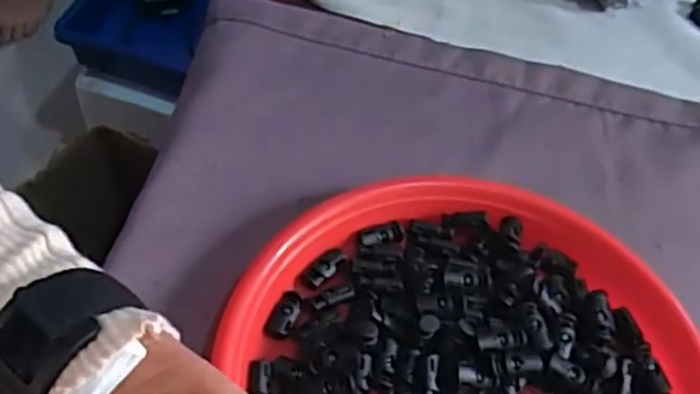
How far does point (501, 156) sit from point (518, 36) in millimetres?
117

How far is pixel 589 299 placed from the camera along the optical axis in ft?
1.40

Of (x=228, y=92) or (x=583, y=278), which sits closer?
(x=583, y=278)

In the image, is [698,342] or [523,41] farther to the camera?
[523,41]

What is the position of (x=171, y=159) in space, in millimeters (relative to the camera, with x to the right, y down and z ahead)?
(-116, -24, 472)

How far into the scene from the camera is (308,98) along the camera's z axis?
0.51 m

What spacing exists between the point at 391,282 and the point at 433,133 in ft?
0.43

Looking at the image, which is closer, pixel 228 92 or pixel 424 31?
pixel 228 92

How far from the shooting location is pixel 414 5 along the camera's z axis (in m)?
0.58

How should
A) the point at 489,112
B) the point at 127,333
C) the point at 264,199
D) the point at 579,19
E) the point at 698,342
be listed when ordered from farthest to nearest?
the point at 579,19
the point at 489,112
the point at 264,199
the point at 698,342
the point at 127,333

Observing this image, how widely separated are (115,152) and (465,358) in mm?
517

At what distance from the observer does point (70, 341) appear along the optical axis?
23.4cm

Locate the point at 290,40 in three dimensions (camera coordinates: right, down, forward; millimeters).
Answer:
(-45, -116, 544)

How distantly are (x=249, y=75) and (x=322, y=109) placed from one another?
0.192 feet

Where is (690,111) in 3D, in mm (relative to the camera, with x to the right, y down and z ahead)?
(237, -60, 527)

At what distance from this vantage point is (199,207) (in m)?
0.46

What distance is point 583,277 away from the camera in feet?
1.45

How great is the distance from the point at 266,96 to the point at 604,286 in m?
0.25

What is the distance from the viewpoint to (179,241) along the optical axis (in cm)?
44.3

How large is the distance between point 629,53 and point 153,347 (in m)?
0.46

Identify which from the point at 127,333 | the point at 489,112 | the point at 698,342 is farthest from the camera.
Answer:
the point at 489,112

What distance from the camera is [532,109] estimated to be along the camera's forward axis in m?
0.53

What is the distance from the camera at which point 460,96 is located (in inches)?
20.68
